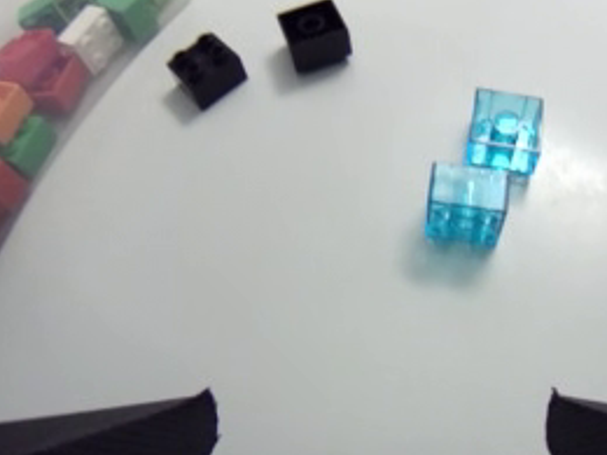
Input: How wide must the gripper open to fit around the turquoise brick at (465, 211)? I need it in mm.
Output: About 30 mm across.
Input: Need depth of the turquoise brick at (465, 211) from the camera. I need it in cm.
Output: Close to 20.4 cm.
